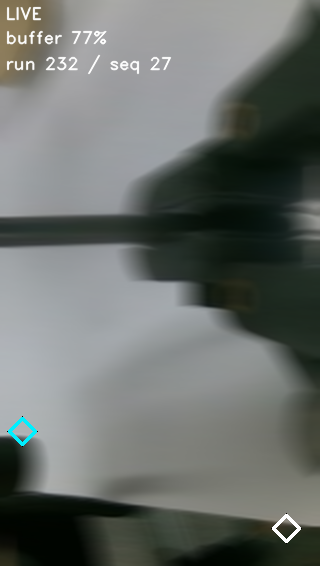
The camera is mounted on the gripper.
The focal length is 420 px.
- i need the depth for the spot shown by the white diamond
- About 28.7 cm
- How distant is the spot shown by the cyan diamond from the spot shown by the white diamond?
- About 24.2 cm
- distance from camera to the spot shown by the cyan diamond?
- About 39.7 cm
